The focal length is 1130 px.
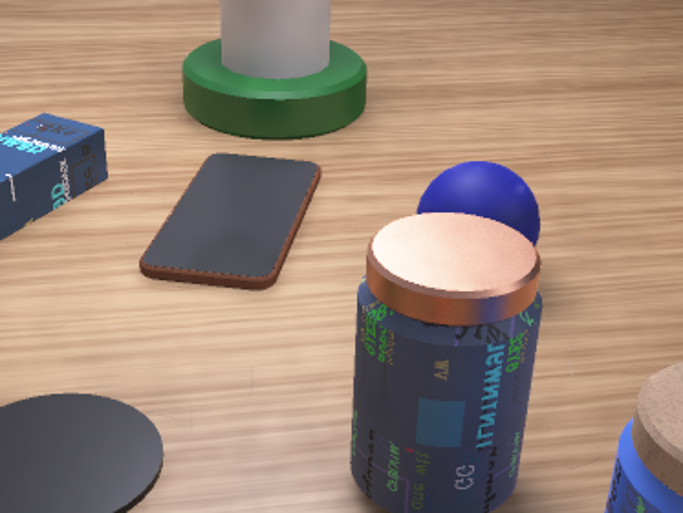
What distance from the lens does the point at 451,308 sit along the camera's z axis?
0.395 meters

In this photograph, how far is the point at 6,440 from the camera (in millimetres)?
480

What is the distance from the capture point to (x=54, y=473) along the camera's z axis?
462 millimetres

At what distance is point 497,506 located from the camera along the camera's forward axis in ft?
1.468

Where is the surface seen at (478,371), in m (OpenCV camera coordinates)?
(0.050, 0.041, 0.406)

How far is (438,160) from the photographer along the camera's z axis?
760mm

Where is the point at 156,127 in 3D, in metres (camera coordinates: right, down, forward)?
(-0.129, -0.090, 0.795)

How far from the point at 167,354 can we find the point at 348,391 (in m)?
0.092

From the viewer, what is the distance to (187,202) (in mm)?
675

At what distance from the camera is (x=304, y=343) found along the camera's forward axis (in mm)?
560

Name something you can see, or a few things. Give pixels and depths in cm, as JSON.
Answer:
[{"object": "coaster", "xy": [52, 466], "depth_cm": 46.6}, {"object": "phone", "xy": [233, 222], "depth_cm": 65.4}]

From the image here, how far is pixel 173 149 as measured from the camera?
763mm

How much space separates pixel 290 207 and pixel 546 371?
0.659 ft
